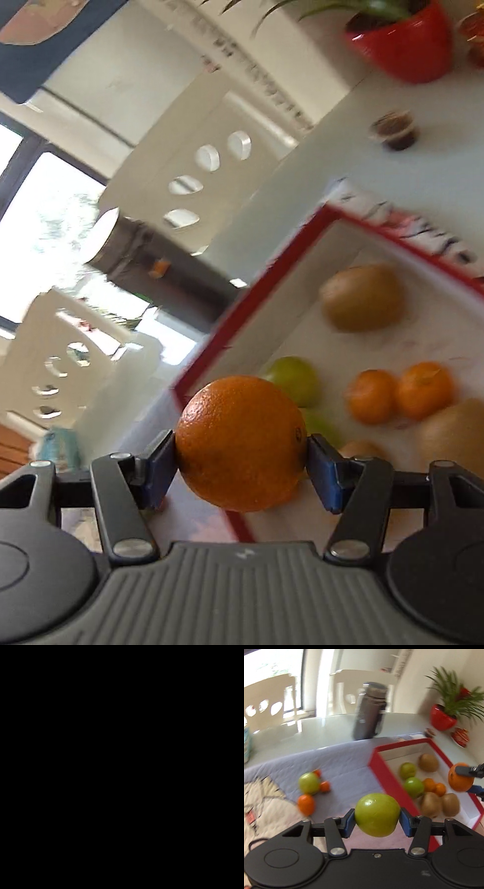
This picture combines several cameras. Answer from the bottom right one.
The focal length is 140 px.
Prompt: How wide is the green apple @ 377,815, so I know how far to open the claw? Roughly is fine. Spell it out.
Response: four centimetres

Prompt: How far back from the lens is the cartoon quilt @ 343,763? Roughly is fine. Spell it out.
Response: thirty-four centimetres

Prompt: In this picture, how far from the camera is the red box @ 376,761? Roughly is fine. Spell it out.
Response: thirty-two centimetres

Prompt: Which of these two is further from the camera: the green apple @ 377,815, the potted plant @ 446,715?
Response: the potted plant

